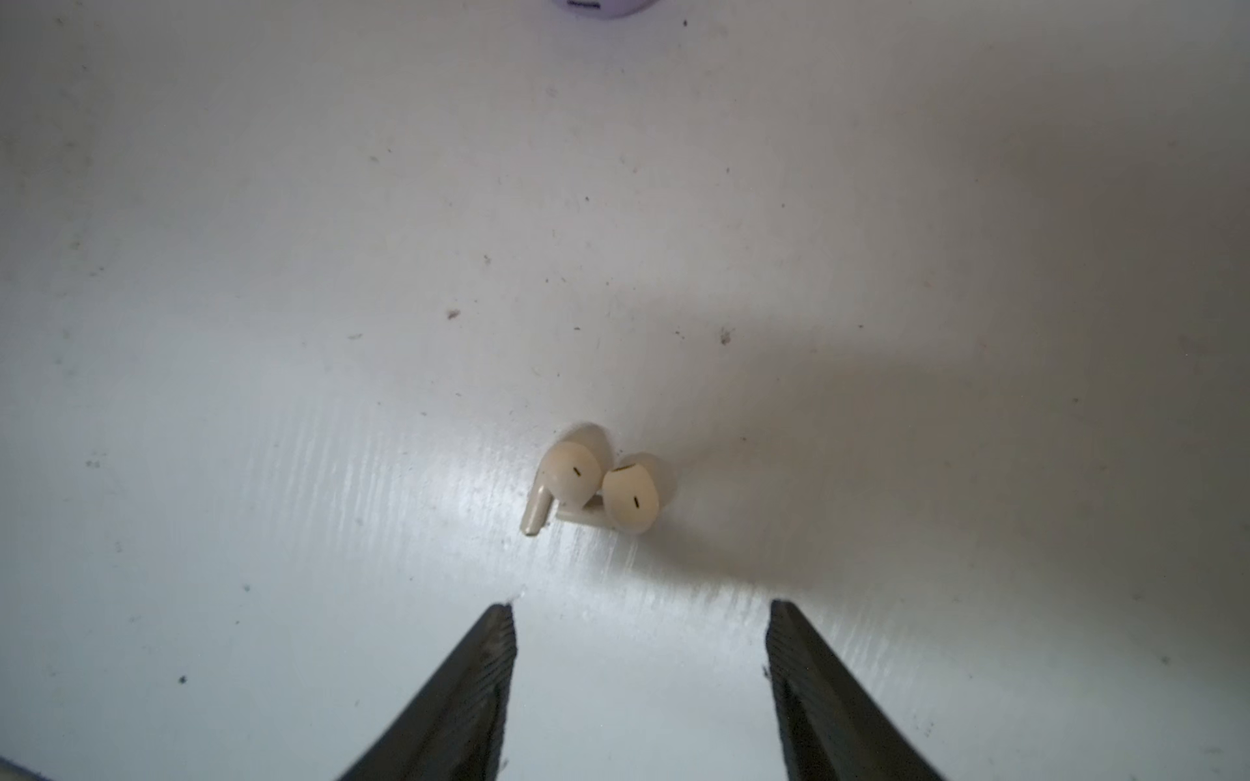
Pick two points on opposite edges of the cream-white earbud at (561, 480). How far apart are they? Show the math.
True size ~ 1.7 cm
Edge pixels: (538, 472), (595, 493)
Apparent size = sqrt((595 - 538)**2 + (493 - 472)**2) = 61 px
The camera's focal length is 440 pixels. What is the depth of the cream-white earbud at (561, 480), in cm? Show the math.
Distance from the camera = focal length * true size / apparent size = 440 * 1.7 / 61 = 12.3 cm
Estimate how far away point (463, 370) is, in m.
0.130
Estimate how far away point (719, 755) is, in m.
0.133
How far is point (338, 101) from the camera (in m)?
0.129
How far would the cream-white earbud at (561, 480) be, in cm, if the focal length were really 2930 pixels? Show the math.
Distance from the camera = focal length * true size / apparent size = 2930 * 1.7 / 61 = 81.7 cm
